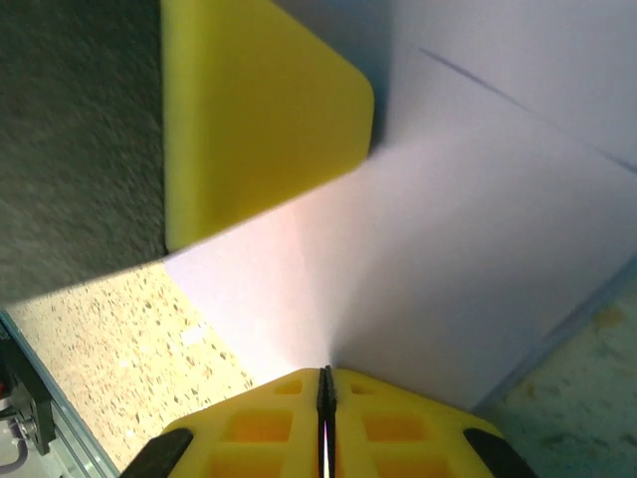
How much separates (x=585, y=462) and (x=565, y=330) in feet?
0.075

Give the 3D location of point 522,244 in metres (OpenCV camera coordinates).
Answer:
(0.032, 0.000, 0.062)

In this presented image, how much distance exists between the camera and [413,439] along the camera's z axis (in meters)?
0.068

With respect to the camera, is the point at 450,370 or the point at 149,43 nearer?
the point at 149,43

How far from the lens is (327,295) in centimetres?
9.1

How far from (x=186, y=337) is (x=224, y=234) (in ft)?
0.161

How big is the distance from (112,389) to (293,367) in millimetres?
144

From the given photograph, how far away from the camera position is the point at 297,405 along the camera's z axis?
0.070 metres

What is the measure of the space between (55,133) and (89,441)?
279mm

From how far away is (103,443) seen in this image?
0.233 m

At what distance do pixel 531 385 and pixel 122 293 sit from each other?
154 millimetres

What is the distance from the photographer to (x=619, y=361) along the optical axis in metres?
0.057

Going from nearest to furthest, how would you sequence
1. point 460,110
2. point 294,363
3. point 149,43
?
point 149,43 → point 460,110 → point 294,363

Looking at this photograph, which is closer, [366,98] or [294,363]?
[366,98]

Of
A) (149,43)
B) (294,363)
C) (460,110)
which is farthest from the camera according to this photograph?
(294,363)

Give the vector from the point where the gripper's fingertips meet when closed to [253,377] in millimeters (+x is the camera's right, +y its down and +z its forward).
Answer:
(-21, 6, 24)

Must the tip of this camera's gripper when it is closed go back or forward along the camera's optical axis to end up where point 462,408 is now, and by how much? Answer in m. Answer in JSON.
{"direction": "back", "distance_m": 0.018}

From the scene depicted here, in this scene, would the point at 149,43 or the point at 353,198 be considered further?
the point at 353,198

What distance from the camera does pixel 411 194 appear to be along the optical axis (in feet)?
0.236

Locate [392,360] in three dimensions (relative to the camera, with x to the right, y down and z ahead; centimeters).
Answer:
(1.6, 2.5, 8.3)

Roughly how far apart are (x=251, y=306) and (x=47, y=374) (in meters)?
0.263

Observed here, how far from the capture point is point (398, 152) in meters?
0.072

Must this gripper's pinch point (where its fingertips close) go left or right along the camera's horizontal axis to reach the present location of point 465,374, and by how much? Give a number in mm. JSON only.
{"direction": "right", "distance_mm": 26}

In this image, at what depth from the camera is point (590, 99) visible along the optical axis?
52 millimetres

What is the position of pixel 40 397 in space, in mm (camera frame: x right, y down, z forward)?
(-211, 117, 291)

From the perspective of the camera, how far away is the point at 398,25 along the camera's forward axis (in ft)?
0.218

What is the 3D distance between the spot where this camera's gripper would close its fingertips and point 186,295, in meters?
0.062
